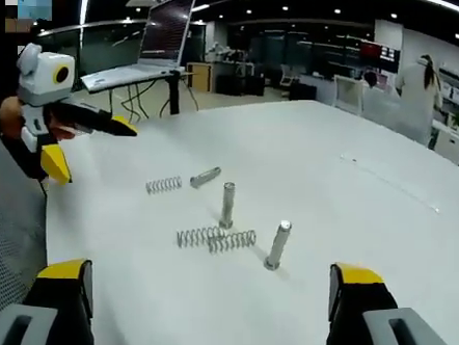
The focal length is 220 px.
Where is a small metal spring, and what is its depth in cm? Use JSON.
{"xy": [194, 236], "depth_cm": 24.3}
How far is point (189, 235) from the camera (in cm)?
24.4
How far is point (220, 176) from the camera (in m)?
0.362
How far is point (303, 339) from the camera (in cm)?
13.1
